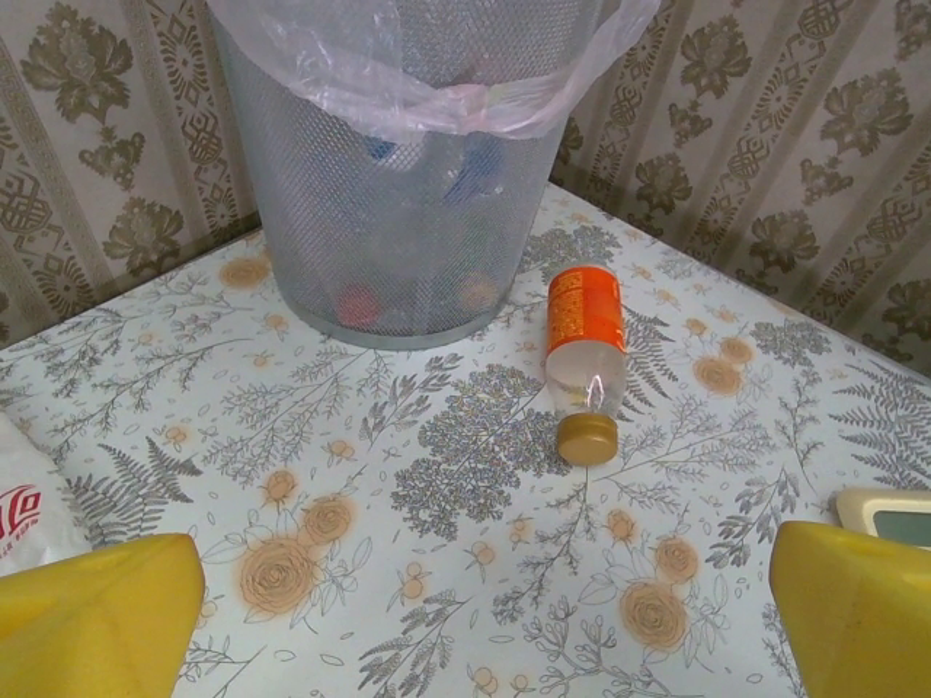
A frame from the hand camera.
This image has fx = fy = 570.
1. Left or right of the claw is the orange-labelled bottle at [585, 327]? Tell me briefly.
Hmm, right.
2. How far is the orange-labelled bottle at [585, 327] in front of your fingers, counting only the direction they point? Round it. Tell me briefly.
Approx. 0.30 m.
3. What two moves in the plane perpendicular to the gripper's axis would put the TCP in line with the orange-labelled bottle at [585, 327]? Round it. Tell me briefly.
The gripper should go 0.08 m right and 0.09 m down.
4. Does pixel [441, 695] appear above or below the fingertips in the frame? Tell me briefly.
In the frame, pixel [441, 695] is below the fingertips.
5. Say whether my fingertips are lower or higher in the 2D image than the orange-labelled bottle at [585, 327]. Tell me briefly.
The fingertips are lower in the 2D image.
